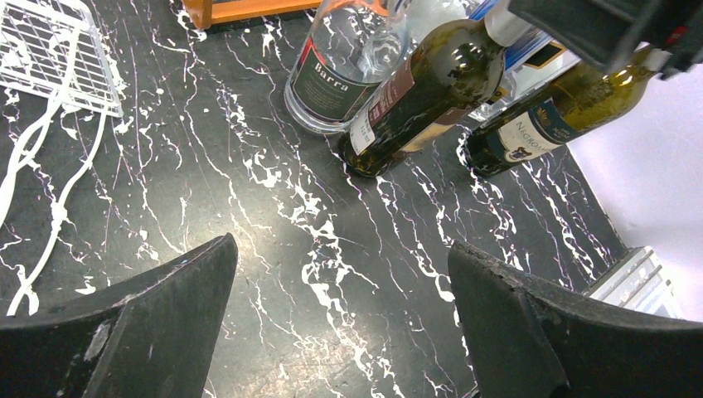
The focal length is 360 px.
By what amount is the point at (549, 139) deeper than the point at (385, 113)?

8.1 centimeters

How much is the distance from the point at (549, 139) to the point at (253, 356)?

40.3 centimeters

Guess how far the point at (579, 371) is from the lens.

6.6 centimeters

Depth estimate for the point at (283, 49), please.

45.2 centimeters

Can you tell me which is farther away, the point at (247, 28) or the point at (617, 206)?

the point at (617, 206)

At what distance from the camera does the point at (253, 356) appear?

33.7 centimeters

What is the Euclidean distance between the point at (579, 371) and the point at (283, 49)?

46.4 centimeters

